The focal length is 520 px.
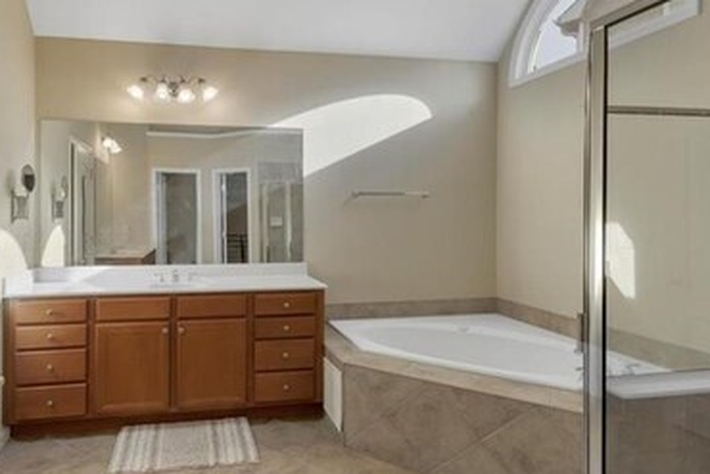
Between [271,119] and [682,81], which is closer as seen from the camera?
[682,81]

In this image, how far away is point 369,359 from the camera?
2852mm

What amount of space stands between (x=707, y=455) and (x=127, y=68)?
371 cm

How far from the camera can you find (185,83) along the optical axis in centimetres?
346

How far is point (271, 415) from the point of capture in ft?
10.7

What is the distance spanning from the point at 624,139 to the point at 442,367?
1.36 meters

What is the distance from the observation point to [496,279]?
4.09m

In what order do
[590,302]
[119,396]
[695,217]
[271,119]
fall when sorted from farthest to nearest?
[271,119], [119,396], [695,217], [590,302]

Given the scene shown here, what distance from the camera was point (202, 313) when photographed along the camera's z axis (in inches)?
120

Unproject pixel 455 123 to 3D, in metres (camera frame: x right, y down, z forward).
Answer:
(0.74, -0.86, 3.98)

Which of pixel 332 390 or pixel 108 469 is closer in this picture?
pixel 108 469

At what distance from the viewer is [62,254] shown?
10.9 feet

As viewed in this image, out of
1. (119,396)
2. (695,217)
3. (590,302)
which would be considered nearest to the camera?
(590,302)

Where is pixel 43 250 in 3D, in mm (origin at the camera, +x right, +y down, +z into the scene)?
(-2050, 85, 3250)

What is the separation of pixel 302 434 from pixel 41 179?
2346mm

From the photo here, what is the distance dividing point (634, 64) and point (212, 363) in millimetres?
2729

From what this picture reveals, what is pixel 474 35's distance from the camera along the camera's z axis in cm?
379

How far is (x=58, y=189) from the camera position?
3300 millimetres

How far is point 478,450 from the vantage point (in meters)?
2.51

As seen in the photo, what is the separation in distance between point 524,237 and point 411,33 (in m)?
1.64

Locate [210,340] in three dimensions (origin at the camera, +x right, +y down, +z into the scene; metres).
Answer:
(-0.88, 0.62, 3.08)

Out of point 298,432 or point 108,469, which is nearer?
point 108,469

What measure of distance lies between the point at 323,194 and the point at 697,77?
223 cm
